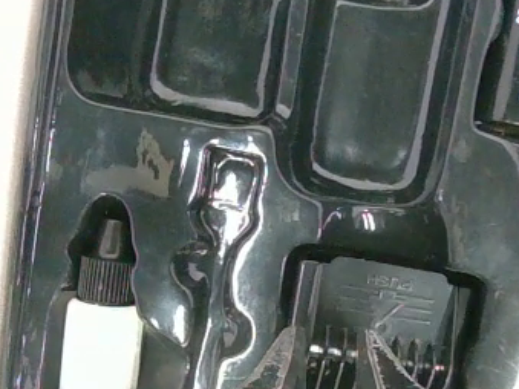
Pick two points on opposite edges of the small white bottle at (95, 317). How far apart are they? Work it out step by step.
True size: about 2.0 cm
Edges: (66, 315), (139, 321)
Size in the image = sqrt((139 - 66)^2 + (321 - 315)^2) = 73 px
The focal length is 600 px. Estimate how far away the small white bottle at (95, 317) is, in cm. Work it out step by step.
Depth = focal length * true size / size in the image = 600 * 2.0 / 73 = 16.4 cm
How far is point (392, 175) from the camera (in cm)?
18.1
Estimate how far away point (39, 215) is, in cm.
15.6
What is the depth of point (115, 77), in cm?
16.9
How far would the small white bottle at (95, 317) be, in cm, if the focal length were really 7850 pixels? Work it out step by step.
Depth = focal length * true size / size in the image = 7850 * 2.0 / 73 = 215.1 cm
